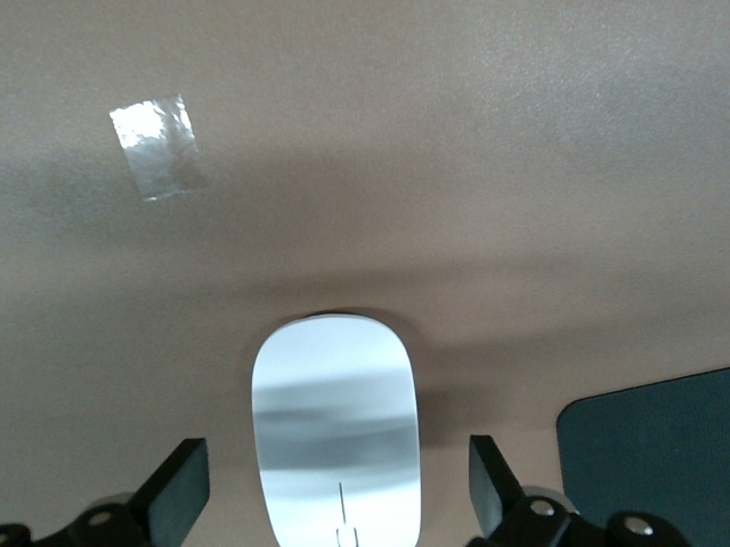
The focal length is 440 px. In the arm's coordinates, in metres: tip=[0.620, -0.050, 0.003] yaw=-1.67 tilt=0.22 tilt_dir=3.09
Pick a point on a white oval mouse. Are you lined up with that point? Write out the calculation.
White oval mouse: at (335, 416)
Where the gripper would land: (340, 445)
Offset right in the picture ~ -0.001 m
Offset up in the picture ~ 0.014 m
Picture right, in the arm's axes = (cos(yaw), sin(yaw)) = (cos(-1.67), sin(-1.67)) = (-0.099, -0.995)
Picture up, in the arm's axes = (-sin(yaw), cos(yaw)) = (0.995, -0.099)
Move = offset right * picture right + offset up * picture up = -0.001 * (-0.099, -0.995) + 0.014 * (0.995, -0.099) = (0.014, 0.000) m
New position = tip + move = (0.620, -0.050) + (0.014, 0.000) = (0.634, -0.050) m
Length of the move = sqrt(0.014**2 + 0.000**2) = 0.014 m
Lined up (within 0.02 m)? 0.014 < 0.02, so yes
